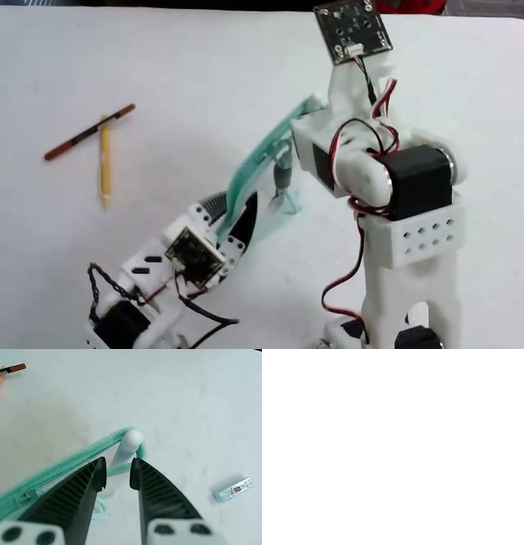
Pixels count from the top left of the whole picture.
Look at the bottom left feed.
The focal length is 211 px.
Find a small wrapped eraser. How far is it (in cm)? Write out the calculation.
Pixel: (234, 489)
Opposite edges: (215, 498), (252, 480)
Apparent span = √((252 - 215)² + (498 - 480)²) = 41 px
Actual span ≈ 7.0 cm
Distance from the camera = focal length · actual span / apparent span = 211 · 7.0 / 41 = 36.0 cm
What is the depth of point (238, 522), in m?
0.329
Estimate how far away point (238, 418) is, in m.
0.377
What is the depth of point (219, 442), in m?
0.363
